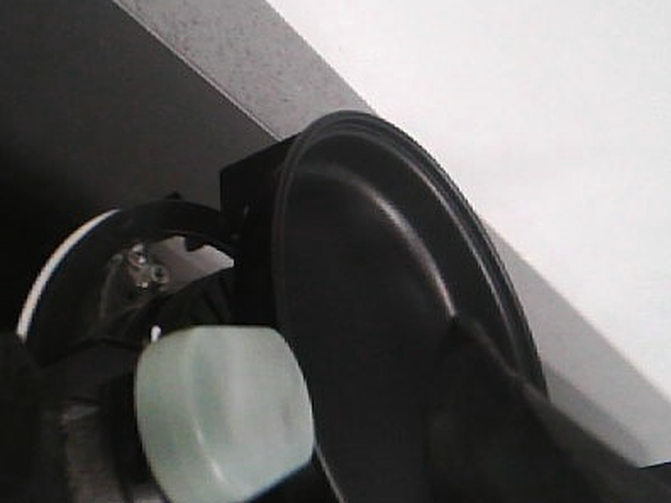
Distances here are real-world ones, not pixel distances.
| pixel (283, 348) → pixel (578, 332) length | 64cm. |
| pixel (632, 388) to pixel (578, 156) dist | 34cm. |
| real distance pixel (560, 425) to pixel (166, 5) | 34cm. |
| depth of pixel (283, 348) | 17cm. |
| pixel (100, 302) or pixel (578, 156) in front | Pixel (100, 302). |
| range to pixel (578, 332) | 77cm. |
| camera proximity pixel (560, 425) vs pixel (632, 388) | Pixel (560, 425). |
